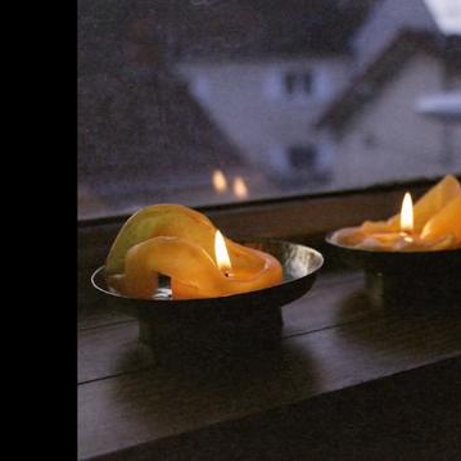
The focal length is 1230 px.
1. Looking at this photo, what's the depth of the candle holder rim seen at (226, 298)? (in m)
Approximately 0.569 m.
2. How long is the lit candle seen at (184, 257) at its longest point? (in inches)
Approximately 3.2 in.
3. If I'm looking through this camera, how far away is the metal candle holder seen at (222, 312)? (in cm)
Approximately 57.1 cm.
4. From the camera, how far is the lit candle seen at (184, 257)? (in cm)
Approximately 58.0 cm.
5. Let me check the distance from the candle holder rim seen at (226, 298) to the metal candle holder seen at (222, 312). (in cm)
Approximately 0.7 cm.
